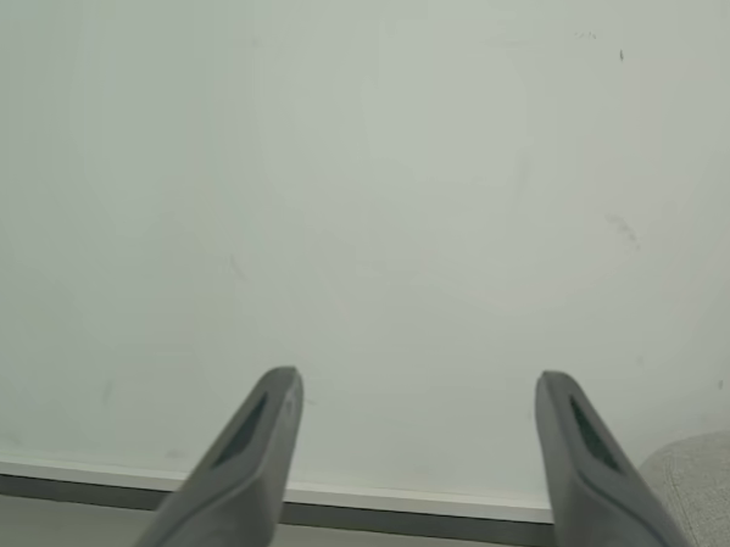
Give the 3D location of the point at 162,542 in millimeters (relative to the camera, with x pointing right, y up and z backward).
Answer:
(-25, -33, -72)

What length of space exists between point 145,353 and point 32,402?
20.5cm

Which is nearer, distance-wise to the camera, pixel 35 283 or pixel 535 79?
pixel 535 79

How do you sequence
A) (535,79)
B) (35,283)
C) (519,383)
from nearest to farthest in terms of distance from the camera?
(535,79), (519,383), (35,283)

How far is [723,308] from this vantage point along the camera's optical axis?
594 mm

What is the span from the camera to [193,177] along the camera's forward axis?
0.689 metres

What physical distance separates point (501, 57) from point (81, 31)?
1.413 ft

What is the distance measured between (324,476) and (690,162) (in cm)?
57.3

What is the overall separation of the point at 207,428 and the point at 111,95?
0.410m

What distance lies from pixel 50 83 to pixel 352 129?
33.4cm

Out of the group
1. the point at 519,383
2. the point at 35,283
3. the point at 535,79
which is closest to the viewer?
the point at 535,79

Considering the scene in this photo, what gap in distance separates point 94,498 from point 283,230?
0.520 meters

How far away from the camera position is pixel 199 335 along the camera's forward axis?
75.0 cm

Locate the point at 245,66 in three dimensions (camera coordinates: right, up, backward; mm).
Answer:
(-119, 205, -641)

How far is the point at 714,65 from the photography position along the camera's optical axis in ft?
1.760

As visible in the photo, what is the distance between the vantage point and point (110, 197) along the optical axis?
28.35 inches

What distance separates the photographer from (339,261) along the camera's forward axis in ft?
2.226

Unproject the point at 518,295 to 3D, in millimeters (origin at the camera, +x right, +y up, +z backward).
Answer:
(168, -24, -643)

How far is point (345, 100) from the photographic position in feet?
2.056

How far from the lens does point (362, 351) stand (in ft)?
2.317

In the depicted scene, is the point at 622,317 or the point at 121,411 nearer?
the point at 622,317

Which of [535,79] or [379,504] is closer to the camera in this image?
[535,79]

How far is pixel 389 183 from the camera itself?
64.0cm
